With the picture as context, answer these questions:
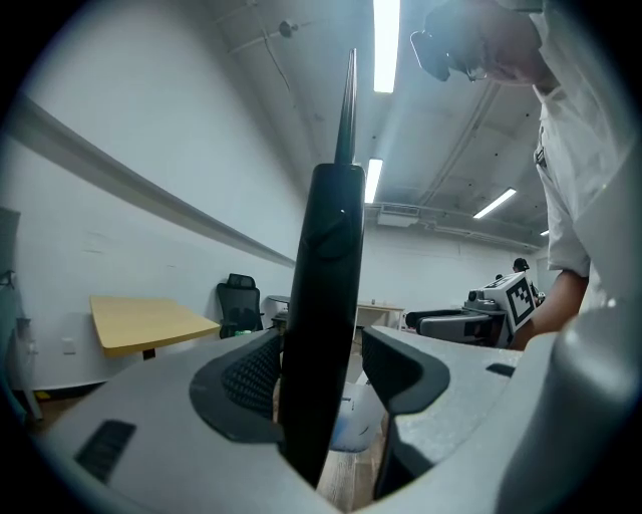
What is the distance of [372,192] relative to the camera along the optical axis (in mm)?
2687

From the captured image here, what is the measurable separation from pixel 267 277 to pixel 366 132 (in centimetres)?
291.4

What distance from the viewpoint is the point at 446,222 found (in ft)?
11.62

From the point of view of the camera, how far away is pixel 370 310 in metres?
3.81

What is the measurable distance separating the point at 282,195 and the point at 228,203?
1.20 m

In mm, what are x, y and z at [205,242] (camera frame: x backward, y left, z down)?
(-1266, 1151, -126)

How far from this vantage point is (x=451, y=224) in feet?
11.50

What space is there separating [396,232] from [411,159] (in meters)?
2.23

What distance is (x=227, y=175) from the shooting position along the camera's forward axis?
4.289 ft

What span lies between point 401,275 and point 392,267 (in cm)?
34.0

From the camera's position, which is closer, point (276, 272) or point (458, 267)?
point (276, 272)

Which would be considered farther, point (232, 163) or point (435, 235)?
point (435, 235)

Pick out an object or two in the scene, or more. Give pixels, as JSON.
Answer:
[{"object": "ceiling strip lights", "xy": [384, 46]}]

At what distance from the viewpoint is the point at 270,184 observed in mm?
2073

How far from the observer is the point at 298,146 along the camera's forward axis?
2191 mm

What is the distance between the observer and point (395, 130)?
1831 millimetres

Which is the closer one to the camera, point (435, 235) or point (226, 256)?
point (226, 256)

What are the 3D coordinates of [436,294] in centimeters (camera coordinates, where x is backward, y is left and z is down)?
(-364.2, -322.3, 111.7)
